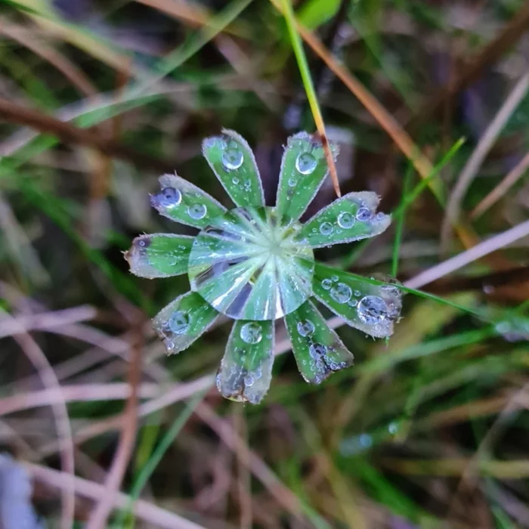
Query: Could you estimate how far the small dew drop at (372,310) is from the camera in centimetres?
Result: 6.8 centimeters from the camera.
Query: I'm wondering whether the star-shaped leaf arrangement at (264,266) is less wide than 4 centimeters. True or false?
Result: True
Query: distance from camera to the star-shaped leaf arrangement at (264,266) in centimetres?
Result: The star-shaped leaf arrangement at (264,266) sits about 6.7 centimeters away.
